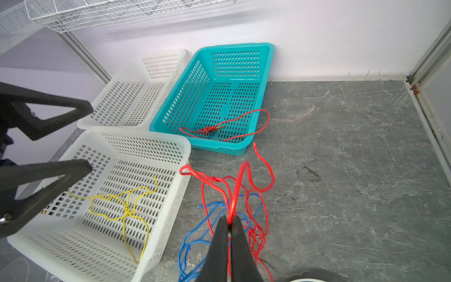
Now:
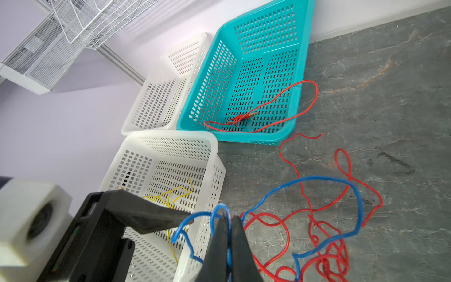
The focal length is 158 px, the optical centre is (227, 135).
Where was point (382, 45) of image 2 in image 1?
[311, 95]
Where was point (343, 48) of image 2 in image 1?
[288, 91]
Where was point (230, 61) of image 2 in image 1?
[204, 79]
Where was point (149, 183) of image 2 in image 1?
[104, 182]
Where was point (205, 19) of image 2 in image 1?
[187, 38]
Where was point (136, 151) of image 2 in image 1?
[94, 147]
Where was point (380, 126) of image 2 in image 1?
[305, 148]
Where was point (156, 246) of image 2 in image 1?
[110, 247]
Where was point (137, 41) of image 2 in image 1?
[109, 36]
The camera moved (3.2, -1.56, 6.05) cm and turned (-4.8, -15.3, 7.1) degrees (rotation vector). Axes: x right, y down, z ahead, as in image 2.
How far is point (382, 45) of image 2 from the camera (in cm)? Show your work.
In image 1: (311, 95)
Lens distortion: small, but non-square pixels can throw off triangulation
Depth by eye ≈ 31.6 cm
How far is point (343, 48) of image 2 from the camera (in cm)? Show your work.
In image 1: (288, 91)
Lens distortion: small, but non-square pixels can throw off triangulation
Depth by eye ≈ 35.7 cm
